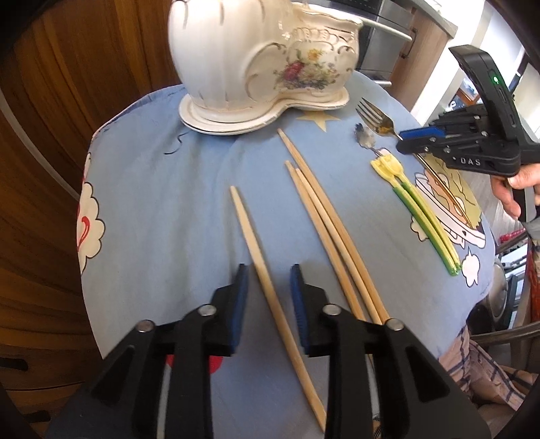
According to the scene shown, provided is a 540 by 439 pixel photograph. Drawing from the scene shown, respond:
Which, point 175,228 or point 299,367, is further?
point 175,228

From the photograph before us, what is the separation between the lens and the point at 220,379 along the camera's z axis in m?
0.10

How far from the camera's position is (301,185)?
156 millimetres

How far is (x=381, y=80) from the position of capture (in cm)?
51.6

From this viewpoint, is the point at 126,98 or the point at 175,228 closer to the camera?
the point at 175,228

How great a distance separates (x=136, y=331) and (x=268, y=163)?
0.15 metres

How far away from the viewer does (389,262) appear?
0.448 ft

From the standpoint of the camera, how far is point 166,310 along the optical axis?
108 millimetres

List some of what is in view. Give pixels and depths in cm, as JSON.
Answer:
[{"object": "single wooden chopstick", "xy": [256, 250], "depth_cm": 13.2}, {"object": "blue cloth", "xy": [162, 188], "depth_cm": 14.3}]

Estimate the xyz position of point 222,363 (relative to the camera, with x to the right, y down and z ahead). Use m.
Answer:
(-0.026, 0.084, 0.100)

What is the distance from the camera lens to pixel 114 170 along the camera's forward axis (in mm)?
144

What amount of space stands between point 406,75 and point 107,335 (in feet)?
3.60

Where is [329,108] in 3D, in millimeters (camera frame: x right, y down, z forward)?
(62, -114, 180)

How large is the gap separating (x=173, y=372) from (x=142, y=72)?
41.4 cm

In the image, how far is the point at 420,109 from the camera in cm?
80.4

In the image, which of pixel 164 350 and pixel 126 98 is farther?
pixel 126 98

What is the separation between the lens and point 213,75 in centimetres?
11.0

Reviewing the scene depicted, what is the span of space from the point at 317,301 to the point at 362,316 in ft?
0.19
